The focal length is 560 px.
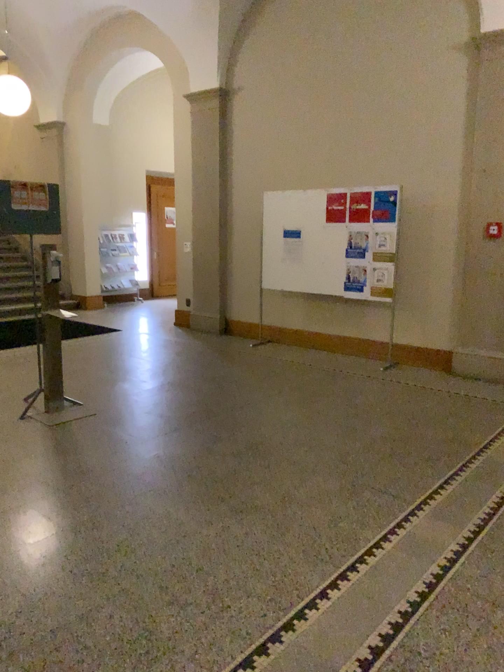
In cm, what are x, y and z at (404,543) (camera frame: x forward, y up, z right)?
(263, -101, 72)

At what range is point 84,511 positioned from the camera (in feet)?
9.43

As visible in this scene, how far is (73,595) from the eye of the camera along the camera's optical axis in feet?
7.29

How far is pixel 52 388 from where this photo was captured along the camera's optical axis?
13.9ft

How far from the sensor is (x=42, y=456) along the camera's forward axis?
355cm

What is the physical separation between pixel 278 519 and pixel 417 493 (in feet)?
2.73

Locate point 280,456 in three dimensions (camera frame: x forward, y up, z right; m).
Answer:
(3.61, -0.83, 0.19)

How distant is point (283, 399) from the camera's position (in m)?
4.78

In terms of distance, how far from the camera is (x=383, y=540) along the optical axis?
104 inches

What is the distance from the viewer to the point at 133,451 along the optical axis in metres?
3.66

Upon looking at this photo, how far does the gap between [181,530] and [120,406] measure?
77.0 inches

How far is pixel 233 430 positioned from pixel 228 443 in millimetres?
252

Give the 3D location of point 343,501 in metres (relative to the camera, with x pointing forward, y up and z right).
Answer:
(3.02, -0.94, 0.50)

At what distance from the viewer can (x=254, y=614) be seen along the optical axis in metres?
2.13

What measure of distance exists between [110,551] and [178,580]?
1.28ft

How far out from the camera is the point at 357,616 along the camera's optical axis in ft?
6.95

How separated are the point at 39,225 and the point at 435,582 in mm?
3737
